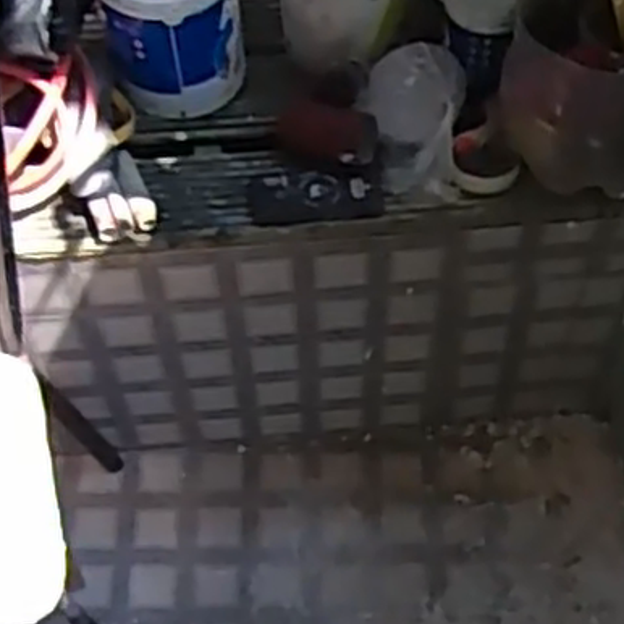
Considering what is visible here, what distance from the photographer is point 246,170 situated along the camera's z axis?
4.459 feet

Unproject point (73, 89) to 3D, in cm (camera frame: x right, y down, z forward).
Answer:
(-29.4, -27.0, 133.7)

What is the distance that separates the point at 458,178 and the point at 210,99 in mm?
344

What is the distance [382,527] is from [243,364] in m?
0.360

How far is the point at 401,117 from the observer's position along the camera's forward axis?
1331mm

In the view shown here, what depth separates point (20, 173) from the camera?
134.9 cm

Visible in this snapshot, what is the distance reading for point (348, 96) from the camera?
4.356 feet

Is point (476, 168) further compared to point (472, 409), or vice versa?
point (472, 409)

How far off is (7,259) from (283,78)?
1.569 ft

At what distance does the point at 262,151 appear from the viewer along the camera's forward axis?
1374 mm

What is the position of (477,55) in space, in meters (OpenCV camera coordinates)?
(0.212, -0.321, 1.354)

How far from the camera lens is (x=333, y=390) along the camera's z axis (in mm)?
1612

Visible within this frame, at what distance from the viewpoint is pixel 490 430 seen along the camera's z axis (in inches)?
68.31

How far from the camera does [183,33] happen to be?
128.4cm

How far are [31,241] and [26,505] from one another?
32.6 centimetres

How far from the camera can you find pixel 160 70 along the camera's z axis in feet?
4.385

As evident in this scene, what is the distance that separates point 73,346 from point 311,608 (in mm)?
540

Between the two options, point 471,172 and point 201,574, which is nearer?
point 471,172

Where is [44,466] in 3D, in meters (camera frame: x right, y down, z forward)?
(-0.316, 0.184, 1.220)

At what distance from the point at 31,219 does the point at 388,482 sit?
2.362ft
